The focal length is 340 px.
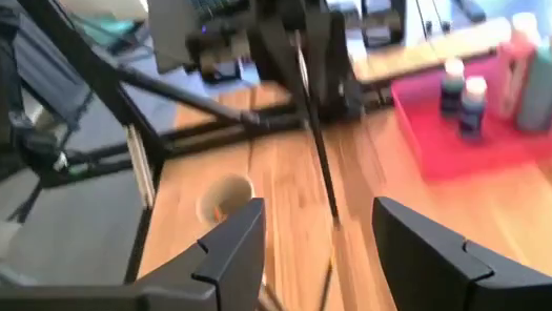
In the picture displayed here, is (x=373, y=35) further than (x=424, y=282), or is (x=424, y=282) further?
(x=373, y=35)

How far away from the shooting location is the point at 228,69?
0.30 meters

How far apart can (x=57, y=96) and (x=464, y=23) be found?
9.324 feet

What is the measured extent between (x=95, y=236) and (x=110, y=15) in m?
2.32

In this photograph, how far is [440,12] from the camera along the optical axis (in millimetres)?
2189

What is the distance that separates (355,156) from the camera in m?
0.58

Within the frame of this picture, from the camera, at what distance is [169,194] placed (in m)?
0.65

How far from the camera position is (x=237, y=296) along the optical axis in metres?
0.07

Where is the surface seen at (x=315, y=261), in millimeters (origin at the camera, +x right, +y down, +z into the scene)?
(57, 148, 477)

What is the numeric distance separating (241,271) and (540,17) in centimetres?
256.0

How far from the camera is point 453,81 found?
51.3 cm

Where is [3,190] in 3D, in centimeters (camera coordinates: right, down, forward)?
(-175.4, 22.7, 227.6)

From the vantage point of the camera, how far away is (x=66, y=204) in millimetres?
2013

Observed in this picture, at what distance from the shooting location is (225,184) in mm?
483

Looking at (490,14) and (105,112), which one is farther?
(105,112)

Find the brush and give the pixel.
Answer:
(317, 141)

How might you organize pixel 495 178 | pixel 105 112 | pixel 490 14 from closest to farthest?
pixel 495 178 → pixel 490 14 → pixel 105 112

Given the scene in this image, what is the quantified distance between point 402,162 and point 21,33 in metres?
2.80
